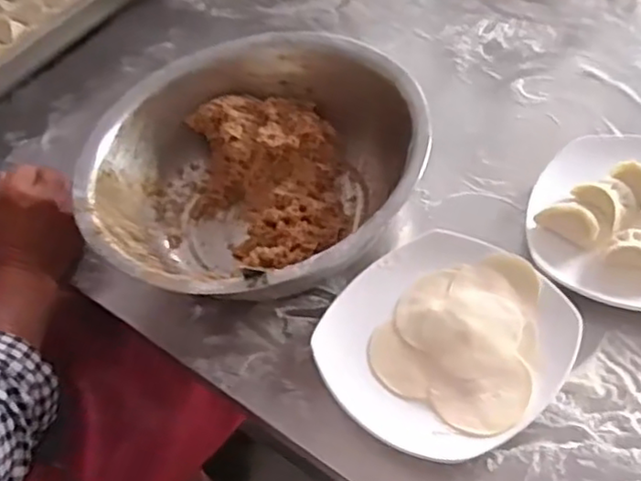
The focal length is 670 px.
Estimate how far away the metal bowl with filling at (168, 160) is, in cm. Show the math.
Opposite edges: (75, 167), (425, 165)
Actual size ≈ 29.5 cm
Size in pixels = √((425 − 75)² + (167 − 165)²) = 350 px
Distance = focal length × actual size / size in pixels = 670 × 29.5 / 350 = 56.5 cm
